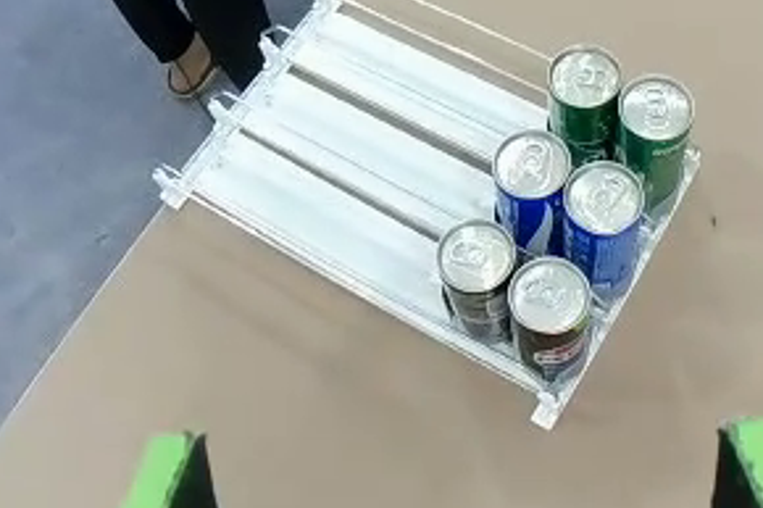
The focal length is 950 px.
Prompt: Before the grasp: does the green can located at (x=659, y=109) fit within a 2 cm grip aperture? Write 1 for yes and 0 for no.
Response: 0

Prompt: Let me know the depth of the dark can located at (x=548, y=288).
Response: around 58.9 cm

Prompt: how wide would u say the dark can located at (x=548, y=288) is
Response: around 4.6 cm

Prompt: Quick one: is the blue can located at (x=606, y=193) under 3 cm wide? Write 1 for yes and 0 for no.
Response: 0

